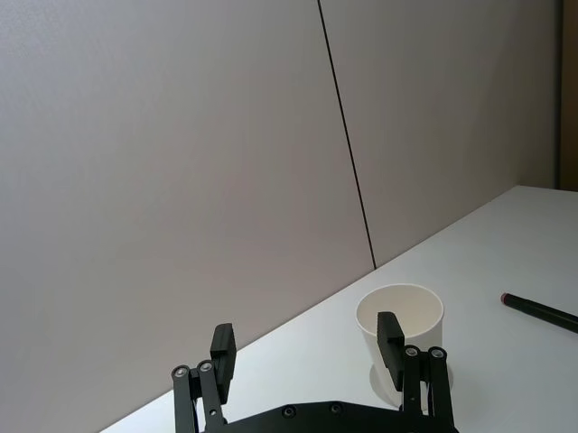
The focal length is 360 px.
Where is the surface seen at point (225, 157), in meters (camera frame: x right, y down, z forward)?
(-0.086, -0.071, 0.470)

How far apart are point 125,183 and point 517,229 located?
0.65 meters

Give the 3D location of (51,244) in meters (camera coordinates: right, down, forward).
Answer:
(-0.266, 0.037, 0.394)

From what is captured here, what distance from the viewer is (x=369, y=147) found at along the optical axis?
1.901 feet

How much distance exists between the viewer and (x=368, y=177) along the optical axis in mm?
590

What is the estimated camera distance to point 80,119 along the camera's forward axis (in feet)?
1.27

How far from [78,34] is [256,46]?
7.98 inches

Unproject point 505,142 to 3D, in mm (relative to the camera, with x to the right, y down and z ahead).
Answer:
(452, -146, 742)

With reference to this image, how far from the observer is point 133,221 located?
43.0 centimetres

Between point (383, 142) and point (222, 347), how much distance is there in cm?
49.5

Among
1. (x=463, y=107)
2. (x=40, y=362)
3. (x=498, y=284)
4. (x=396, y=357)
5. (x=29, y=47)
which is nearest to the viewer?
(x=396, y=357)

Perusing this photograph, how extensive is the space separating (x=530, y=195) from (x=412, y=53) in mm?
413

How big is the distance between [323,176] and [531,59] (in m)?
0.54

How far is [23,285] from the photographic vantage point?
0.39m

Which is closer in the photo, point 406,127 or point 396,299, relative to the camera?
point 396,299

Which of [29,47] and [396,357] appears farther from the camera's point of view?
[29,47]

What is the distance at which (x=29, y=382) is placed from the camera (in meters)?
0.41

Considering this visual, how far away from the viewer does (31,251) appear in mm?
385

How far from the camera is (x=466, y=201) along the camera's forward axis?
2.364 feet

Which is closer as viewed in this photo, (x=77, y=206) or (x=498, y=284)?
(x=77, y=206)

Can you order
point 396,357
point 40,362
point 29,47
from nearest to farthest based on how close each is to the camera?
point 396,357 → point 29,47 → point 40,362

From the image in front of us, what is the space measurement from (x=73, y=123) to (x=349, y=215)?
0.40 meters

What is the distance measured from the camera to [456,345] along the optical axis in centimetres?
43.5
